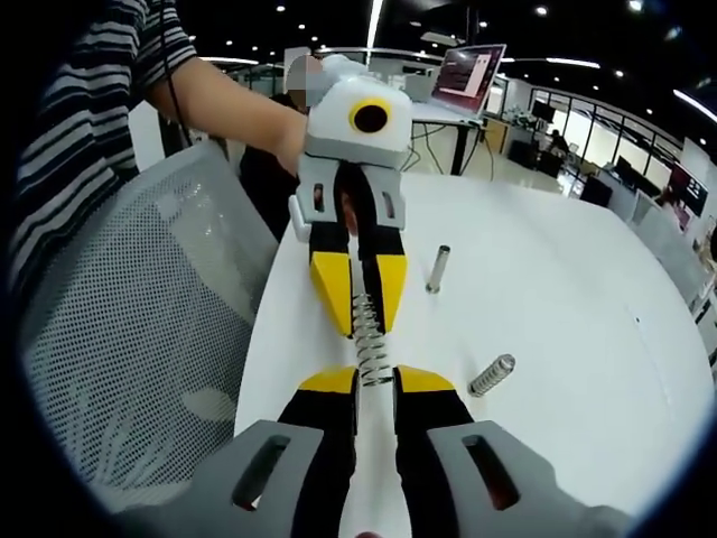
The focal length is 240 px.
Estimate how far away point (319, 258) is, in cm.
13.0
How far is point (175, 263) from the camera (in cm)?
16.1
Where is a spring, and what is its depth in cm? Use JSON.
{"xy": [374, 369], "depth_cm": 12.3}
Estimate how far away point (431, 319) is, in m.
0.227
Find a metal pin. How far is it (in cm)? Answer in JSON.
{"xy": [434, 283], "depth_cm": 24.7}
